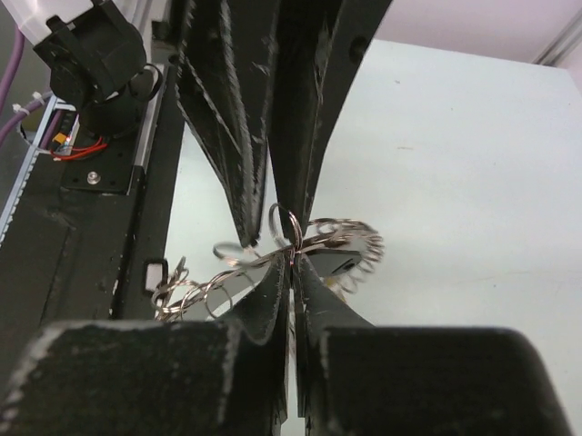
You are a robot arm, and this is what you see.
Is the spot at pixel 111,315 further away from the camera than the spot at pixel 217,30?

Yes

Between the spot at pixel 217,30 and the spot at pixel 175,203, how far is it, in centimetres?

30.4 cm

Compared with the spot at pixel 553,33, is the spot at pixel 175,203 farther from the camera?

No

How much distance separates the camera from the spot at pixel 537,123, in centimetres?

60.7 cm

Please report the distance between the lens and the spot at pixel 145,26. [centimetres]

54.5 cm

